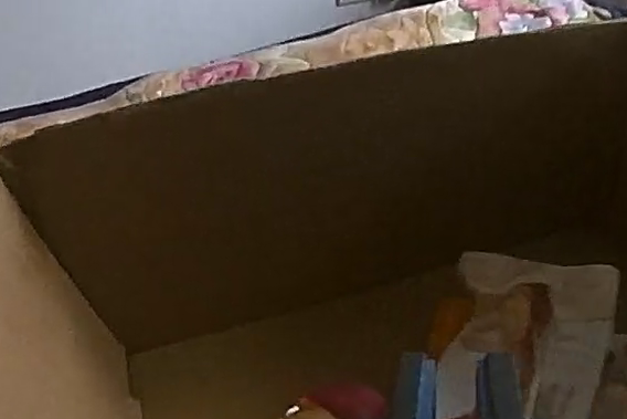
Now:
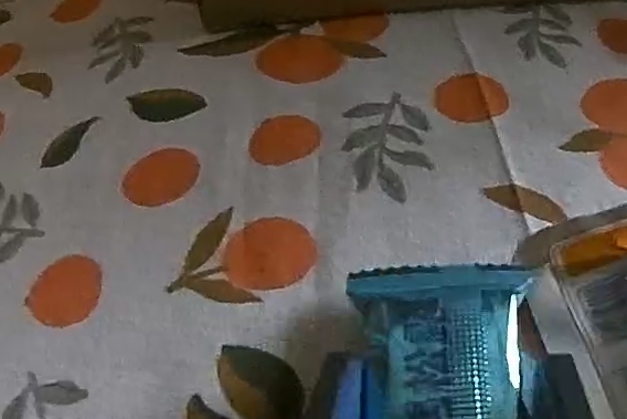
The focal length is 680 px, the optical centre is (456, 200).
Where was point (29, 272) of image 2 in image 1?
out of view
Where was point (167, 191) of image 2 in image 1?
out of view
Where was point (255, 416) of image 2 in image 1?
out of view
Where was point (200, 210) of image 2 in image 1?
out of view
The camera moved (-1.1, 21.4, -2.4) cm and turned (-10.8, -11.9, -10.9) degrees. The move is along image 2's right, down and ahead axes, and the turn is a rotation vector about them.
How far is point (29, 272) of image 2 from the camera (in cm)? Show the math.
Same point in image 1: out of view, so can't triangulate
Depth by eye ≈ 14.2 cm
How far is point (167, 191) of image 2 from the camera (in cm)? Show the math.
Same point in image 1: out of view, so can't triangulate
Depth by eye ≈ 16.1 cm
